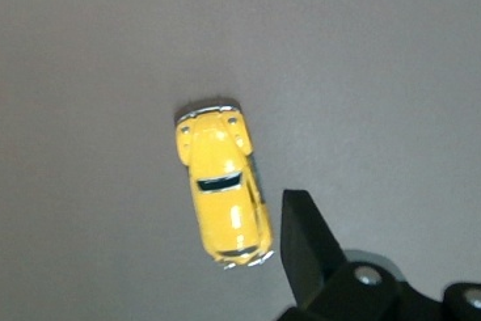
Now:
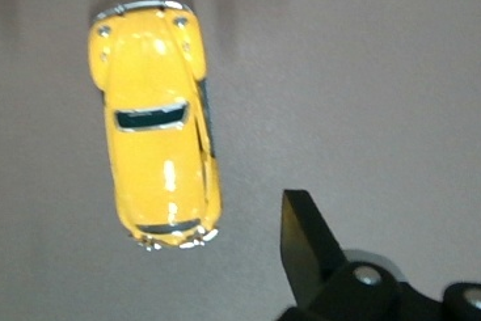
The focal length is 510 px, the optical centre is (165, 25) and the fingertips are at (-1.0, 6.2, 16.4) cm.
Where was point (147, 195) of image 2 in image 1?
[222, 232]
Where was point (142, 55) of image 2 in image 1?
[210, 143]
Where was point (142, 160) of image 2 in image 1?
[216, 209]
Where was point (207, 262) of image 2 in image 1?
[268, 275]
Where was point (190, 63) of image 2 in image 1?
[241, 146]
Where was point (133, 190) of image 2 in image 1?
[212, 229]
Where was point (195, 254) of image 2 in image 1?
[259, 270]
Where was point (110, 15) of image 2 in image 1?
[188, 118]
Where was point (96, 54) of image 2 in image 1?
[181, 145]
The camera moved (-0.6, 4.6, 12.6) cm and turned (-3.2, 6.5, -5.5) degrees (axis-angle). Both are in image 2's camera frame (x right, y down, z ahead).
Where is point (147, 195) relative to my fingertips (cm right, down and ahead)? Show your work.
In image 1: (222, 232)
Lens distortion: small
Without the rotation = (222, 232) rotated by (3.2, -6.5, 5.5) degrees = (145, 200)
Shift in y = 200 − 195 = 5 px, too small to triangulate
Depth ≈ 20.4 cm
Right of the camera = (x − centre x) × depth / focal length = (147 − 165) × 20.4 / 510 = -0.7 cm
Down from the camera = (y − centre y) × depth / focal length = (195 − 25) × 20.4 / 510 = 6.8 cm
From the fingertips = (right, down, depth) − fingertips = (-0.7, 6.8, 20.4) − (-1.0, 6.2, 16.4) = (0.3, 0.6, 4.0) cm
If I closed now, would that point be between the fingertips? no
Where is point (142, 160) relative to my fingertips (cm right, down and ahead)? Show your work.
In image 1: (216, 209)
Lens distortion: small, but the parallax is too slight for a reliable depth
Depth ≈ 20.0 cm
Right of the camera = (x − centre x) × depth / focal length = (142 − 165) × 20.0 / 510 = -0.9 cm
Down from the camera = (y − centre y) × depth / focal length = (160 − 25) × 20.0 / 510 = 5.3 cm
From the fingertips = (right, down, depth) − fingertips = (-0.9, 5.3, 20.0) − (-1.0, 6.2, 16.4) = (0.1, -0.9, 3.6) cm
If I closed now, would that point be between the fingertips? no
